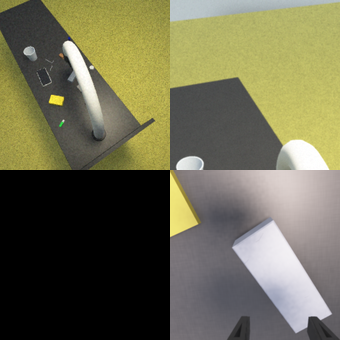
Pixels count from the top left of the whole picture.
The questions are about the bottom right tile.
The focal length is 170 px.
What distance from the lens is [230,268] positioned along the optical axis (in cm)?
17.4

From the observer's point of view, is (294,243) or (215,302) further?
(215,302)

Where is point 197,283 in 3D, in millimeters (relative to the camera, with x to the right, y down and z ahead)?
(-61, 30, 179)

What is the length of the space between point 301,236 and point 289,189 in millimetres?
45

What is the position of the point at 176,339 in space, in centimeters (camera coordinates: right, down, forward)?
(-9.2, 10.0, 20.2)

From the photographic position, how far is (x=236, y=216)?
0.16 metres

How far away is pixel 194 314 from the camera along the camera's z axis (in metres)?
0.19

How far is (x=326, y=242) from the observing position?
0.17 m

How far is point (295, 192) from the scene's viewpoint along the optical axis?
5.97 inches

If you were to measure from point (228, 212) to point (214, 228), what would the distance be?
0.02 m

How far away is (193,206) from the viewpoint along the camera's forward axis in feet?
0.51

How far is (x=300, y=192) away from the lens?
152 mm

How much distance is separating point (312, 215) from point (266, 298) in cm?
9.8

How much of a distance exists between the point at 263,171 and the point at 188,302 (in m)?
0.15

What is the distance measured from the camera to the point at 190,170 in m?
0.15

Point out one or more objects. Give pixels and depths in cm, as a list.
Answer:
- block (280, 274): 14.6 cm
